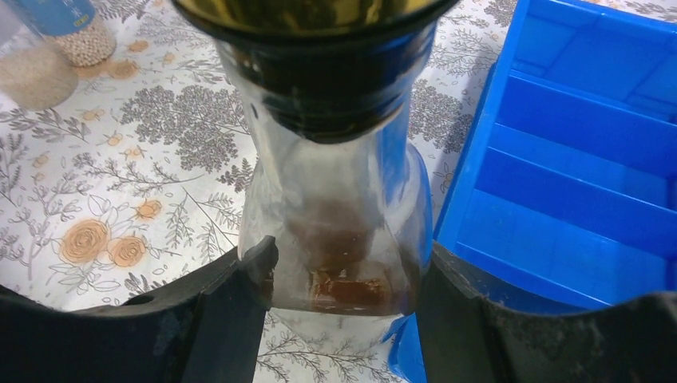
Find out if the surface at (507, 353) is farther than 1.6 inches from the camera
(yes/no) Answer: Yes.
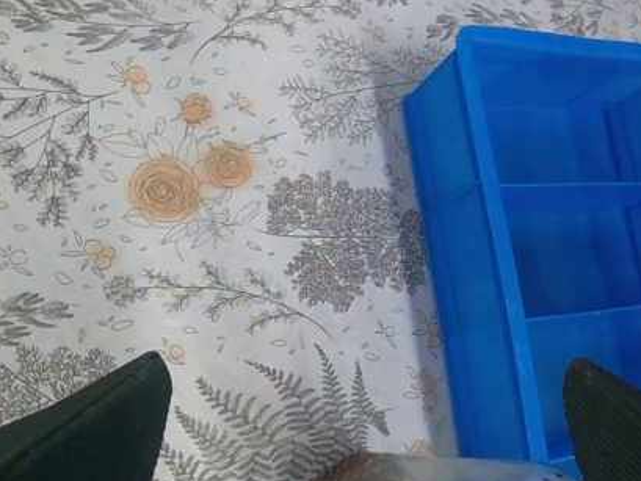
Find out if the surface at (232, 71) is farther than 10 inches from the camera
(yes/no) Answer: Yes.
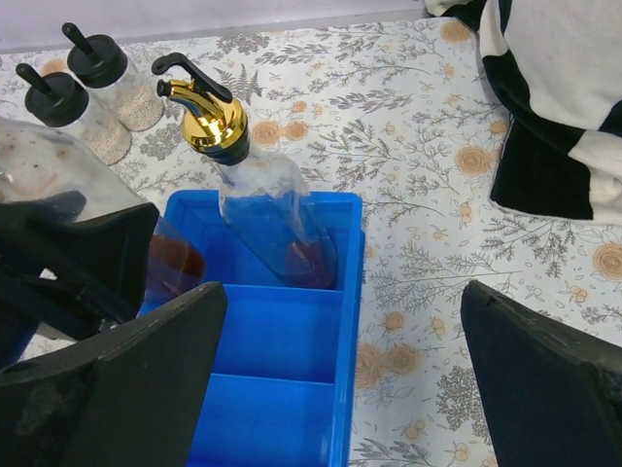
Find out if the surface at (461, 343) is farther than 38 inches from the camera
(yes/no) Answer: No.
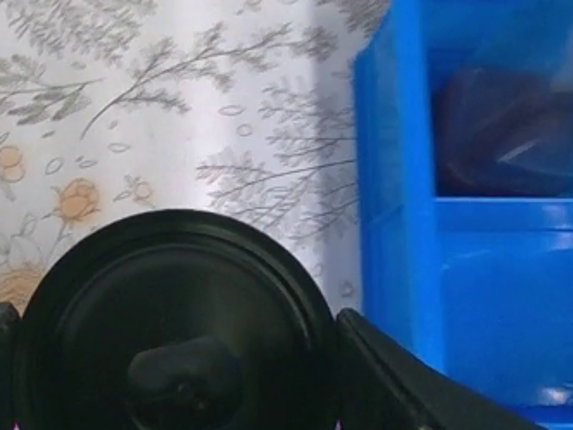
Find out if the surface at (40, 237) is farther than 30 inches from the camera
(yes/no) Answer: No.
